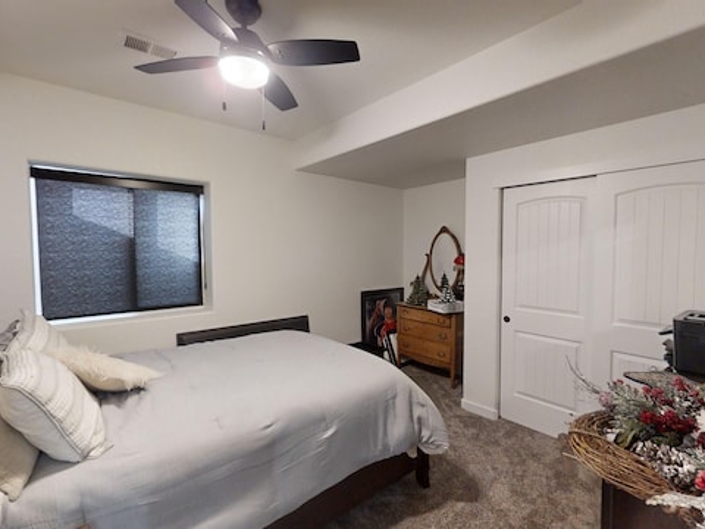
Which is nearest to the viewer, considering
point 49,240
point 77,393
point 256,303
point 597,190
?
point 77,393

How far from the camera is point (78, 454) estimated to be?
1.24 m

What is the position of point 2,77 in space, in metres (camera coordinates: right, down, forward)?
(-2.18, -1.17, 2.37)

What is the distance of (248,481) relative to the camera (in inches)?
56.9

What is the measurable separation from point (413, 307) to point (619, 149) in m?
2.30

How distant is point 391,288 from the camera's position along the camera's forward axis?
4535mm

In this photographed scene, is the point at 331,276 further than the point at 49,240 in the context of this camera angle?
Yes

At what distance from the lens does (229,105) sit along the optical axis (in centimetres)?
278

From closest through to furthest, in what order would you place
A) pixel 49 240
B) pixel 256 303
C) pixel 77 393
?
pixel 77 393 → pixel 49 240 → pixel 256 303

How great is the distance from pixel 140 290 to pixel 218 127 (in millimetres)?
1523

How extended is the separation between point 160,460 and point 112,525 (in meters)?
0.21

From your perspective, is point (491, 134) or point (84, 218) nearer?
point (491, 134)

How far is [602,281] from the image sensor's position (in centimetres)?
228

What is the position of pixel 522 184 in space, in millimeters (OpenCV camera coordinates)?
(1311, -615, 2662)

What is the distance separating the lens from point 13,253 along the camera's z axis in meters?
2.46

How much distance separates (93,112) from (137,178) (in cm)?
51

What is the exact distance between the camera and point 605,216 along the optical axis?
7.39 ft

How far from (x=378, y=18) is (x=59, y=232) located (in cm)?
264

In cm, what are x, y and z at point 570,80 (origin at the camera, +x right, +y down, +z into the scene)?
(104, -88, 164)

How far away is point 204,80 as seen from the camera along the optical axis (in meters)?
2.41

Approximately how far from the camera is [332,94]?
253 cm

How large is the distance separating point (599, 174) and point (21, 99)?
12.4 ft
